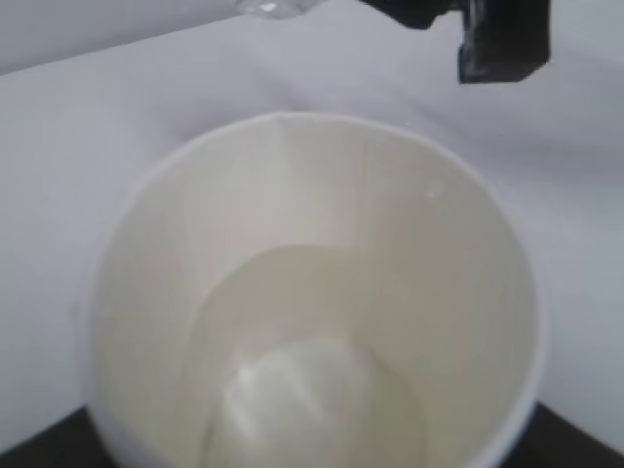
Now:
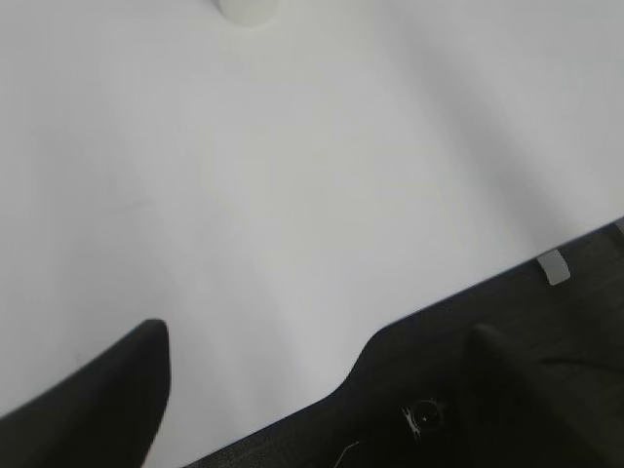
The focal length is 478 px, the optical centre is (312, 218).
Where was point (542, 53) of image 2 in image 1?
out of view
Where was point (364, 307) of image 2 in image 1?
out of view
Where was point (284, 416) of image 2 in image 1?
out of view
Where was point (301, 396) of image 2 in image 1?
out of view
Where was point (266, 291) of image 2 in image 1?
out of view
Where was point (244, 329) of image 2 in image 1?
out of view
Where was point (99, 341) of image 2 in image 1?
out of view
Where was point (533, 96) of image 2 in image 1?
out of view
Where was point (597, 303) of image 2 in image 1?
out of view
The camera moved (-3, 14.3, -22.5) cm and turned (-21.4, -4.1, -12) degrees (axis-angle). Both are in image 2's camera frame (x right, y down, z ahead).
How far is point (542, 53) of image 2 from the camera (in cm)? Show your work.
In image 1: out of view, so can't triangulate
Depth ≈ 44.1 cm
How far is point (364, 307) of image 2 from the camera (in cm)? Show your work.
In image 1: out of view, so can't triangulate
Depth ≈ 32.9 cm
